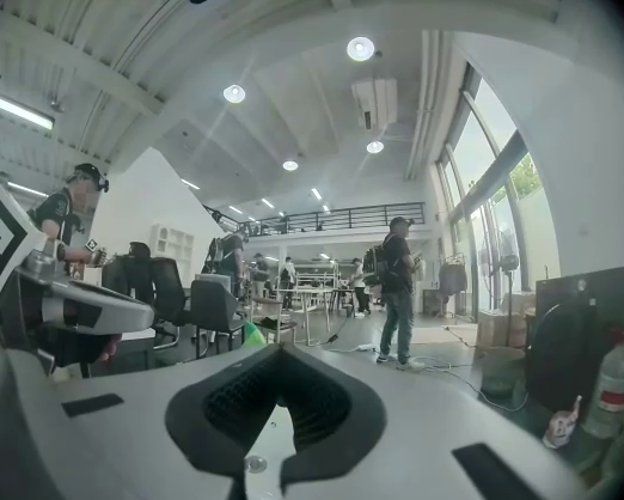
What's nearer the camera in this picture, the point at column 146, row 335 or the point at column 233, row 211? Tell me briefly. It's the point at column 146, row 335.
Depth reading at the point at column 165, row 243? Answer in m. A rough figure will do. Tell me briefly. Its depth is about 3.2 m.
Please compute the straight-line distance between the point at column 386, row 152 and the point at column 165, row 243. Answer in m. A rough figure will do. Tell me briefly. Roughly 7.1 m in a straight line.
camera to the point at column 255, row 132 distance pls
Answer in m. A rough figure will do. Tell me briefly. 5.2 m, roughly.
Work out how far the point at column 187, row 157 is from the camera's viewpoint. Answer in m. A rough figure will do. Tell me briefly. About 5.5 m from the camera.
